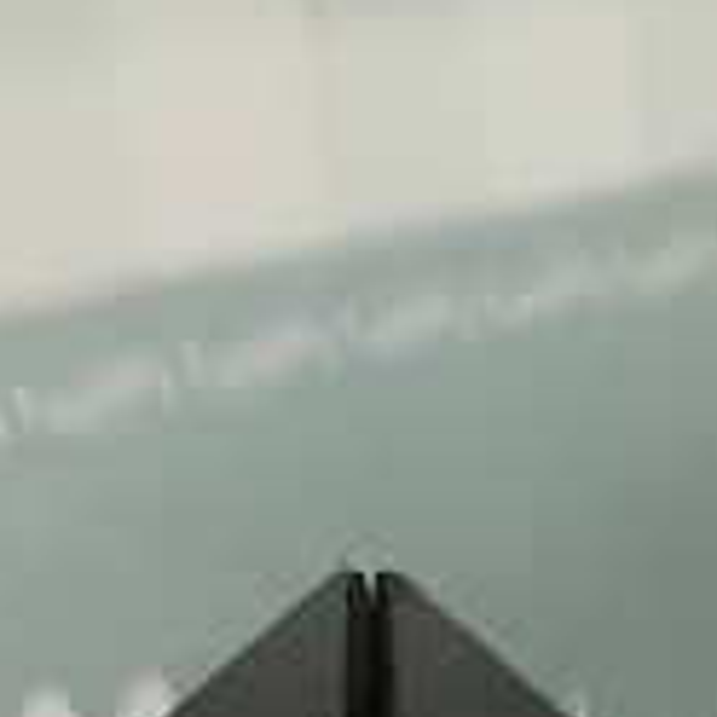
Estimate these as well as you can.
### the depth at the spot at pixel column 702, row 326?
Approx. 13.2 inches.

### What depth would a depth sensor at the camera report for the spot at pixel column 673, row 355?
Approx. 13.1 inches.

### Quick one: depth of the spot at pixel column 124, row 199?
Approx. 10.9 inches.

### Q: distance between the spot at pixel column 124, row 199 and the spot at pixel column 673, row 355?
Approx. 5.4 inches.

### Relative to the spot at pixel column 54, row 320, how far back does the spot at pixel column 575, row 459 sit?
Approx. 2.0 inches.

